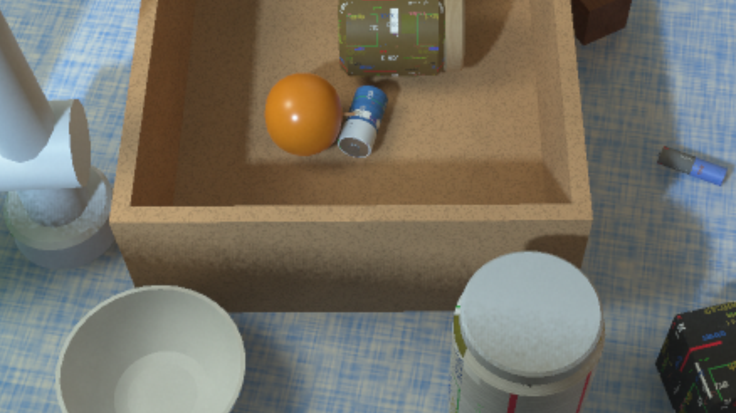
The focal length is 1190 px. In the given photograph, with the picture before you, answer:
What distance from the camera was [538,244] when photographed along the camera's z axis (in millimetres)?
760

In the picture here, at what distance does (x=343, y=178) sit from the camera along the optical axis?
2.949 ft

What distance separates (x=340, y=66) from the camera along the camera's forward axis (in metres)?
0.958

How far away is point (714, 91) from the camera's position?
0.938 meters

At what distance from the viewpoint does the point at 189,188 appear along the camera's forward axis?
2.946ft

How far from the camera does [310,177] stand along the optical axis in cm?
90.1

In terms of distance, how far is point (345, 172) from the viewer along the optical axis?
0.902 metres

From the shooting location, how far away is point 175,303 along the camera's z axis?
0.808 meters

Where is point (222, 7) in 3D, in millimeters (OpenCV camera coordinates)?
(-120, -164, 996)

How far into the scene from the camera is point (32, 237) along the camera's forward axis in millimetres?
840
